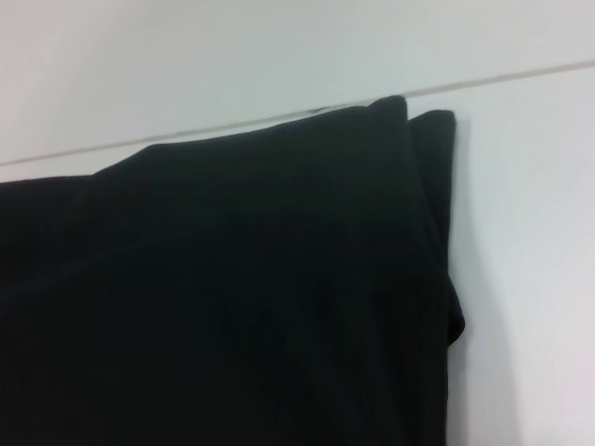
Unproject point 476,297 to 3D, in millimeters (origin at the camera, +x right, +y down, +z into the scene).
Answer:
(75, 32, 245)

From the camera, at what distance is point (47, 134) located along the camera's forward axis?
51.8cm

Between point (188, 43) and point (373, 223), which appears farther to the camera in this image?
point (188, 43)

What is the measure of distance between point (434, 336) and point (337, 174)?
12.0 centimetres

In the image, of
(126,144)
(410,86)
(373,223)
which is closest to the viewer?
(373,223)

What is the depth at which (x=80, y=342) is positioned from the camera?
319 millimetres

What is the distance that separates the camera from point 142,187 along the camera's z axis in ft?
1.27

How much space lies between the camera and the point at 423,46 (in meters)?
0.38

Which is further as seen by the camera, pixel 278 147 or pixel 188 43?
pixel 188 43

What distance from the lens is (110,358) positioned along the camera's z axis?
0.30 metres

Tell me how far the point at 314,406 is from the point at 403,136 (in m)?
0.16

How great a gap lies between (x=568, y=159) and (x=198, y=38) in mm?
368

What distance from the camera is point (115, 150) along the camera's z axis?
447 millimetres

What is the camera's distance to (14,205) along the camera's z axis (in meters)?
0.45

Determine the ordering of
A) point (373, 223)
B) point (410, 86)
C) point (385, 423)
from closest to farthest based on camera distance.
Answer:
point (385, 423), point (373, 223), point (410, 86)

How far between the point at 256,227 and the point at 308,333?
0.09 m

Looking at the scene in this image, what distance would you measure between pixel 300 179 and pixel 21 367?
194mm

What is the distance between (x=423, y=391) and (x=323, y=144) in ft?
0.55

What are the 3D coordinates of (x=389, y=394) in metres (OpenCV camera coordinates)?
(0.035, 0.070, 0.232)

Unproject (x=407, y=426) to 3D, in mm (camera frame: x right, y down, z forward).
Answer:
(41, 80, 224)

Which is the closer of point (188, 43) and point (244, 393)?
point (244, 393)

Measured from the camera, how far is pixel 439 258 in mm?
266

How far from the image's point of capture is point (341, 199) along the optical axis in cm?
31.2
